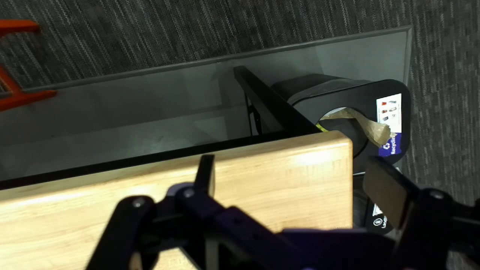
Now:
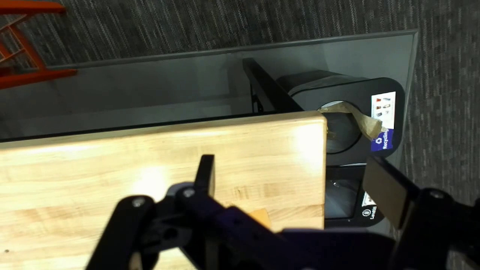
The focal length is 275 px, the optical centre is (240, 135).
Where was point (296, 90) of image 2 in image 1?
[296, 99]
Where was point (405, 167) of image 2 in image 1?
[407, 166]
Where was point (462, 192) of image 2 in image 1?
[465, 187]
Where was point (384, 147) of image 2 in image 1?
[393, 152]
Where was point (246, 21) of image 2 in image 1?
[235, 28]
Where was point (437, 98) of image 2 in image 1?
[435, 94]
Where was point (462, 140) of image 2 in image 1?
[462, 135]
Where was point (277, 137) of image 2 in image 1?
[295, 166]
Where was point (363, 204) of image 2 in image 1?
[374, 213]
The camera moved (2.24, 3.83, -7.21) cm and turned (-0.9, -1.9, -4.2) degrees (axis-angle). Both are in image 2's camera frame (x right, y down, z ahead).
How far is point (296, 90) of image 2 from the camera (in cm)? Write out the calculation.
Match in image 1: (296, 99)
Lens distortion: small
With the camera's turn undone = (296, 99) rotated by (0.9, 1.9, 4.2) degrees = (308, 99)
Parallax in x = 308 - 296 = 12 px
Pixels from centre = 308 - 240 = 68 px
Depth = (focal length * move right - pixels from centre * move ahead) / parallax = (275 * 2.24 - 68 * (-7.21)) / 12 = (616 - (-490.28)) / 12 = 1106.28 / 12 = 92.2 cm
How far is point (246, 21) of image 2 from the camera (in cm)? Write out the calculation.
Match in image 1: (235, 28)
Lens distortion: small
With the camera's turn undone = (235, 28) rotated by (0.9, 1.9, 4.2) degrees = (252, 23)
Parallax in x = 252 - 246 = 6 px, too small to triangulate
Depth ~ 127.1 cm
